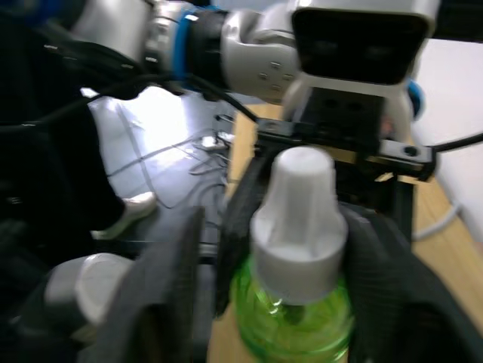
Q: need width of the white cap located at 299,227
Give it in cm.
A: roughly 2.7 centimeters
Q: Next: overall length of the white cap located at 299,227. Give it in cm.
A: roughly 4.6 centimeters
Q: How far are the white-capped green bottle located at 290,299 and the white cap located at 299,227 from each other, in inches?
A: roughly 0.9 inches
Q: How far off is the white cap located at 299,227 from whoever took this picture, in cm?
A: roughly 8.0 centimeters
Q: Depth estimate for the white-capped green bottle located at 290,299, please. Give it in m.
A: roughly 0.087 meters
